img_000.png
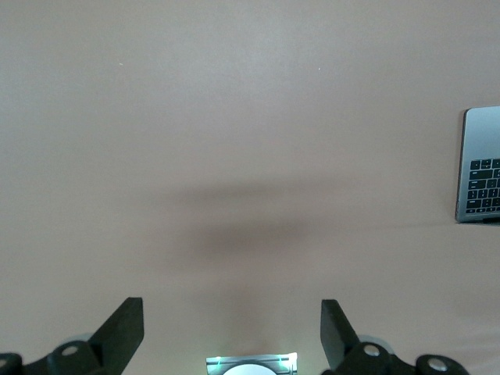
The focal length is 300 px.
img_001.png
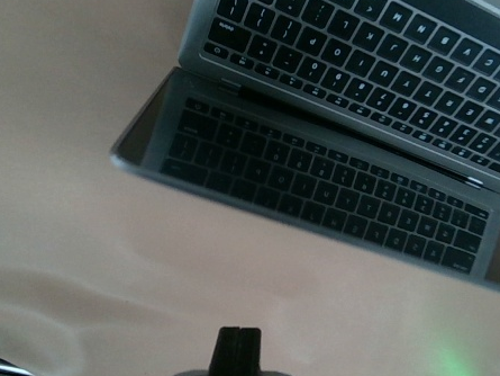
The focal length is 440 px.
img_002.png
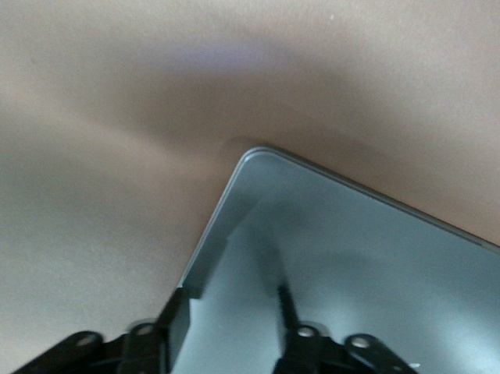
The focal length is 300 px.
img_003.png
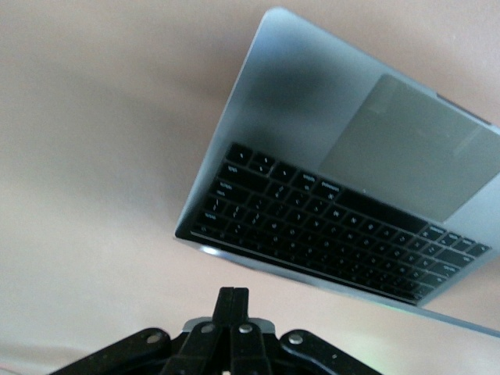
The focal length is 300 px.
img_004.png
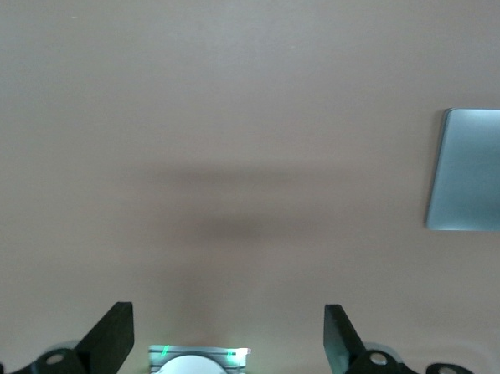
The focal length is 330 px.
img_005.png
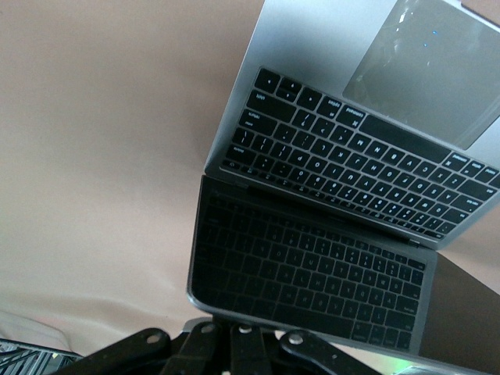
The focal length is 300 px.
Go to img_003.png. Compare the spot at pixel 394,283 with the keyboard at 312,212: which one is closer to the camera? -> Closer: the keyboard at 312,212
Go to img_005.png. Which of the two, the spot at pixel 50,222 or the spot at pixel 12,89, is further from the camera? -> Probably the spot at pixel 50,222.
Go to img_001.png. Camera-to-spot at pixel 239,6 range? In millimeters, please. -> Estimated at 278 mm.
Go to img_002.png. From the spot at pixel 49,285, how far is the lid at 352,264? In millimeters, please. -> Around 163 mm, point to point.
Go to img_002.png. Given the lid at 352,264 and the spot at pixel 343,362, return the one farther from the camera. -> I'd go with the lid at 352,264.
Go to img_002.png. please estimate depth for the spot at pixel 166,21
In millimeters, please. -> The camera is 101 mm from the spot at pixel 166,21.
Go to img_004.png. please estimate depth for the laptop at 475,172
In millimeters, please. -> Close to 538 mm.
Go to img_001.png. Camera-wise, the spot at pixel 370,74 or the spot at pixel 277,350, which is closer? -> Going with the spot at pixel 370,74.
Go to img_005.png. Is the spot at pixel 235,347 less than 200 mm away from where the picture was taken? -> Yep.
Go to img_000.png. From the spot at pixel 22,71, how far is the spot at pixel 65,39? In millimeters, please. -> Roughly 93 mm in a straight line.
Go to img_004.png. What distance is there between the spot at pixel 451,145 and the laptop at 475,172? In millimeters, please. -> That's roughly 65 mm.
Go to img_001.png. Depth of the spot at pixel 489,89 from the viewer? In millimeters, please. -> 305 mm.
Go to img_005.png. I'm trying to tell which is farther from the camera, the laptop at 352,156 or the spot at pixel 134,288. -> That's the spot at pixel 134,288.
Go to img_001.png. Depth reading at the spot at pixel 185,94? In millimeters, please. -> About 304 mm.
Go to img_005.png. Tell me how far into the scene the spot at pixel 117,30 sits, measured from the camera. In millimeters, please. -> 226 mm or so.
